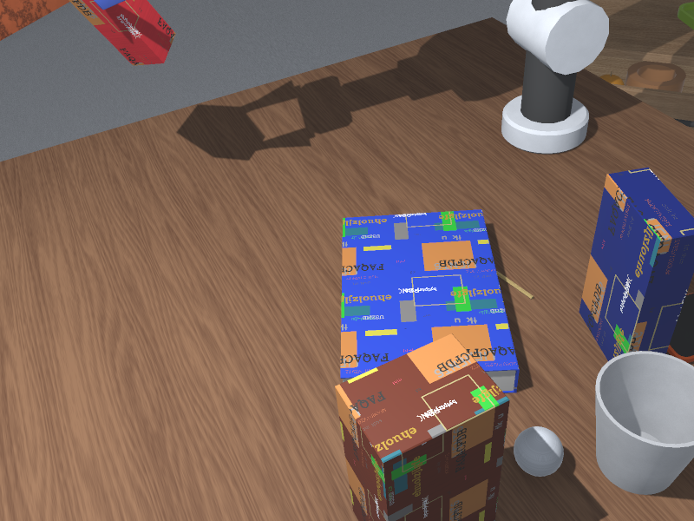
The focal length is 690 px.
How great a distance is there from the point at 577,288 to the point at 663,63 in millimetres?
963

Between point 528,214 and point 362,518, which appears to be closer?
point 362,518

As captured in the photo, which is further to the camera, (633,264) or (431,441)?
(633,264)

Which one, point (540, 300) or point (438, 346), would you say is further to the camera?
point (540, 300)

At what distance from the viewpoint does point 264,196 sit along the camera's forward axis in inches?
35.66

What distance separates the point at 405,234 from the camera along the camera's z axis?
30.36 inches

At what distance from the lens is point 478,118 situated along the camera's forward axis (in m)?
1.008

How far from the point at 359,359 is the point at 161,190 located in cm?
43.5

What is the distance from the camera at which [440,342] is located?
47.7 cm

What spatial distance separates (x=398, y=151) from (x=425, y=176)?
72 millimetres

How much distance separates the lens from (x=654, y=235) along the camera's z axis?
1.753ft

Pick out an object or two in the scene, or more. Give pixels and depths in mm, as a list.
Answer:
- book (422,292): 701 mm
- ball (538,451): 552 mm
- box (638,265): 568 mm

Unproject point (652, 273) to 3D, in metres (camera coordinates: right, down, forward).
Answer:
(0.243, 0.011, 0.550)

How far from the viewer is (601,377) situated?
0.540 metres

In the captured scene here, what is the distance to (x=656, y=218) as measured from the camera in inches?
21.49

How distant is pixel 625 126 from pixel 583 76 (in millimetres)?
153

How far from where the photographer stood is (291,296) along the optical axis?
76.1 cm

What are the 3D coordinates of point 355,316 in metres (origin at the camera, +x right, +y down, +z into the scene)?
(0.008, 0.055, 0.683)
